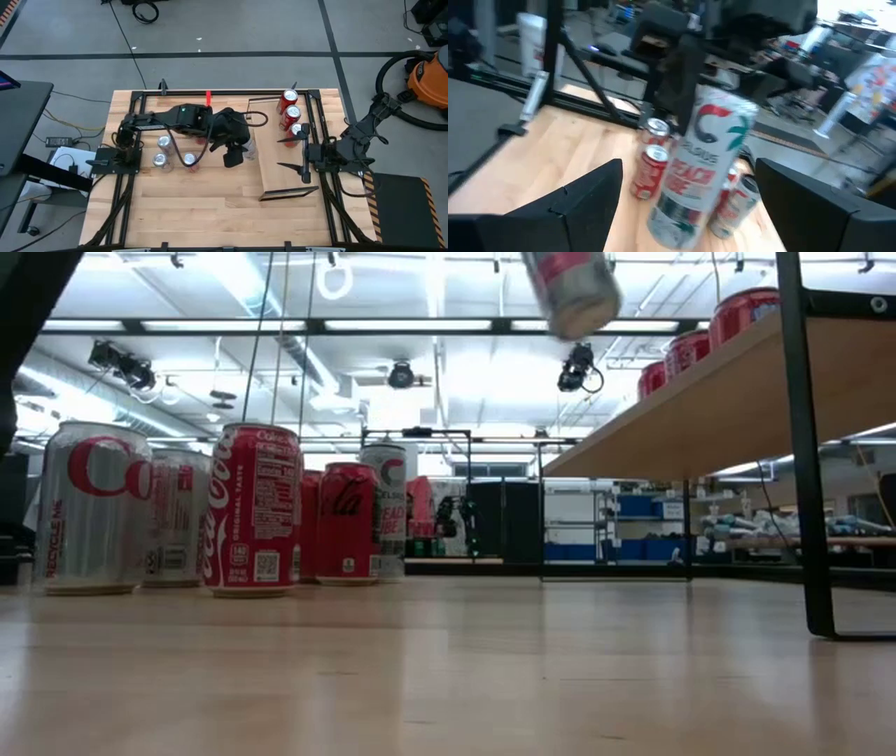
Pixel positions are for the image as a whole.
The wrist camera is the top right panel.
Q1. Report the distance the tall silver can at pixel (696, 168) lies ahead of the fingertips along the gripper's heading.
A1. Close to 7.9 cm.

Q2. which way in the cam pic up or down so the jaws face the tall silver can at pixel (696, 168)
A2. I'd say down.

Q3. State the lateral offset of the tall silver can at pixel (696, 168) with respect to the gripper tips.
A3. Roughly 1.3 cm right.

